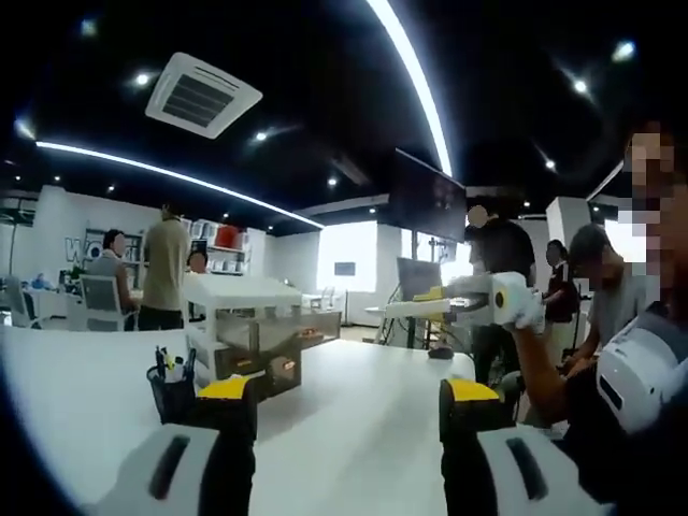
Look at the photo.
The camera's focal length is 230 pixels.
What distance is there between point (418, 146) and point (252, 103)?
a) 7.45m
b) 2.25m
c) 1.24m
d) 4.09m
b) 2.25m
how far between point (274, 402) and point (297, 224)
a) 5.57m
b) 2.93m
a) 5.57m
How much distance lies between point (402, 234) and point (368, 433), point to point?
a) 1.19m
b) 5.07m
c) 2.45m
b) 5.07m
